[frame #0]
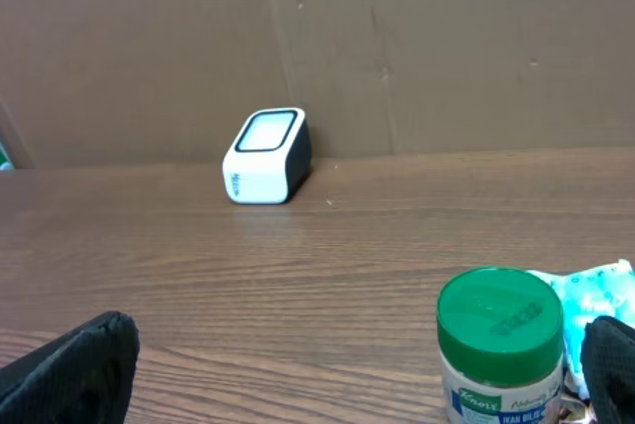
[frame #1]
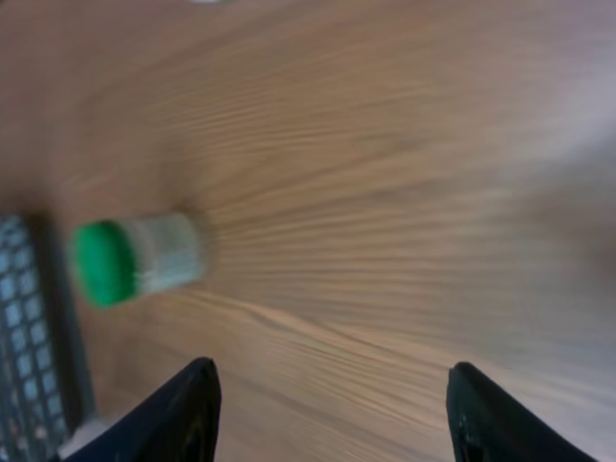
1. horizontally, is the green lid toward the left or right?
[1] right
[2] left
[2]
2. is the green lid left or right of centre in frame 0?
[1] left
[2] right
[2]
